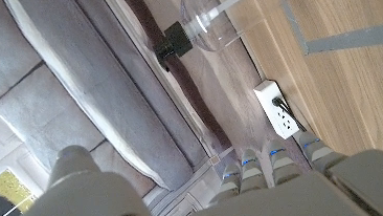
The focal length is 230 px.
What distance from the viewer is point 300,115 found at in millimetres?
546

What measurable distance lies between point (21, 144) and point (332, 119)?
0.639 metres

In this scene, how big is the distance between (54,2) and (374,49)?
547 millimetres

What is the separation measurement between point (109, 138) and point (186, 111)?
0.190m

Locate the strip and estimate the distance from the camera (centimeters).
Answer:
(277, 111), 58.9 centimeters

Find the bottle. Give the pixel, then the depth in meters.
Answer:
(224, 14), 0.247 meters

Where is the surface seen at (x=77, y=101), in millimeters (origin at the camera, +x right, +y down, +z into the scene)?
(-247, -11, 524)

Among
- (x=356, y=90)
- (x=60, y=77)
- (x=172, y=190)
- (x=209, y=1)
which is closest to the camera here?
(x=209, y=1)

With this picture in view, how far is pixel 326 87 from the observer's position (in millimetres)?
356

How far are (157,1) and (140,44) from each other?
97mm

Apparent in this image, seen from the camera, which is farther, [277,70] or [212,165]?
[212,165]

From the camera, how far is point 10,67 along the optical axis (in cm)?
50.0

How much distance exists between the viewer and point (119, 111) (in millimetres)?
539

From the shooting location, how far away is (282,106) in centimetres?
56.1

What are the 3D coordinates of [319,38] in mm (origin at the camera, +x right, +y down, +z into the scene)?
(172, -84, 313)

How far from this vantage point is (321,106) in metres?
0.410

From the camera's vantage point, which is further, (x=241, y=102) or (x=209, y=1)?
(x=241, y=102)

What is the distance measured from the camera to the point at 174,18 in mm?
568

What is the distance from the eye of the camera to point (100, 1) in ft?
1.718
